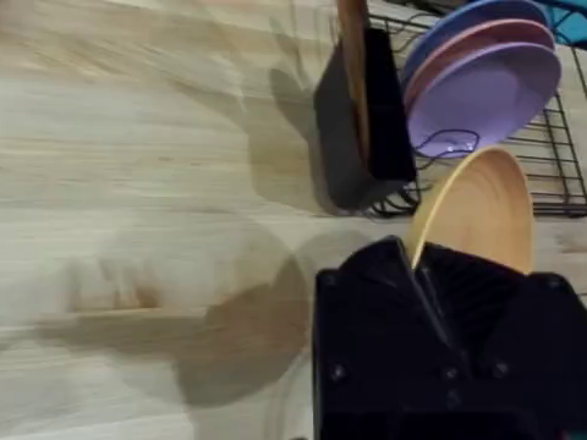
please estimate depth for pixel [405, 268]
6.2 inches.
quick q: pixel [502, 341] under 2.1 inches from the cam?
No.
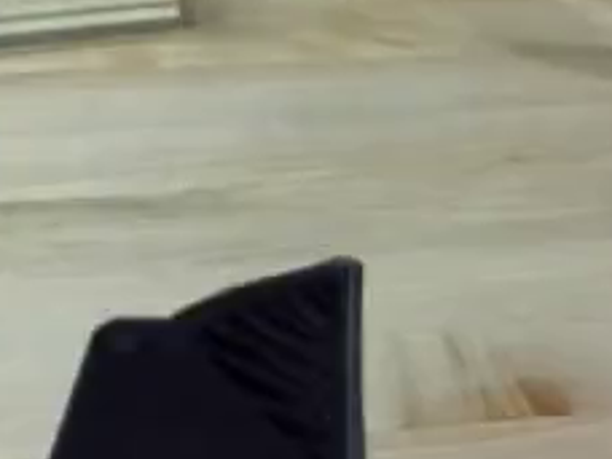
please estimate depth for pixel [468, 25]
22.3 inches.
quick q: pixel [38, 237] under 10 inches from the cam?
No.
